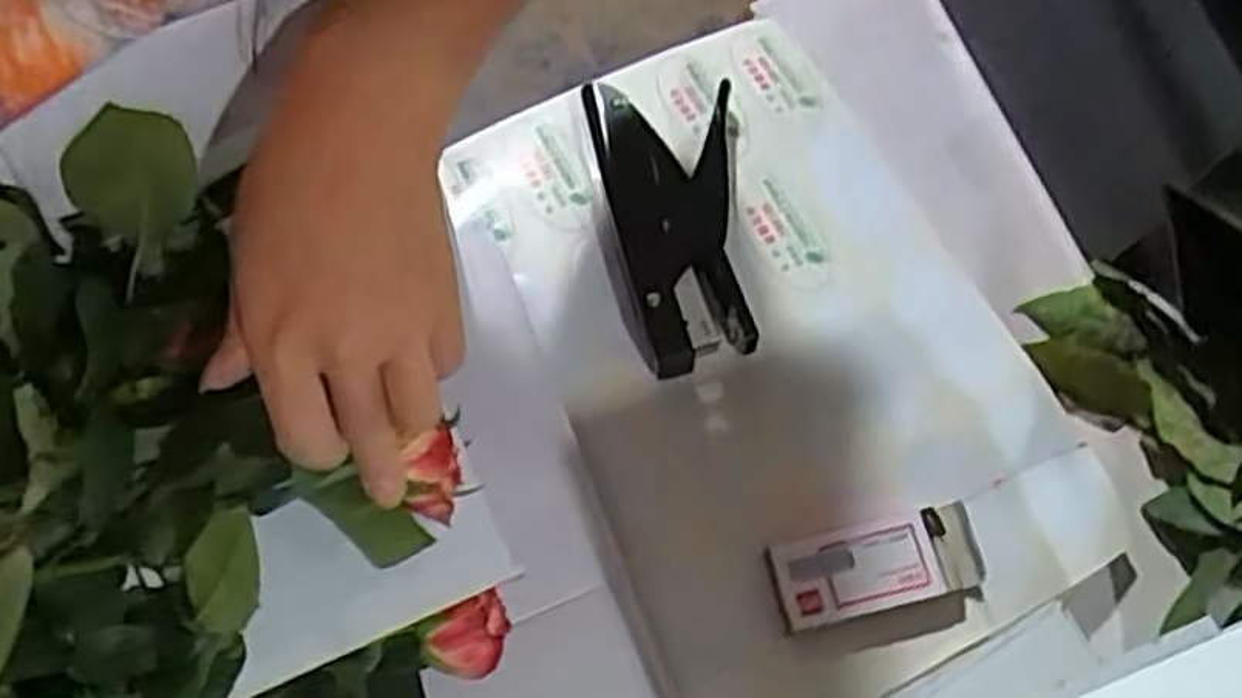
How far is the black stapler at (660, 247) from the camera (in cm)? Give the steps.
Opposite edges: (630, 101), (662, 380)
Physical span ≈ 13.5 cm
Span in pixels = √((662 - 630)² + (380 - 101)²) = 281 px
Focal length ≈ 1080 px
Depth = focal length · physical span / span in pixels = 1080 · 13.5 / 281 = 51.9 cm
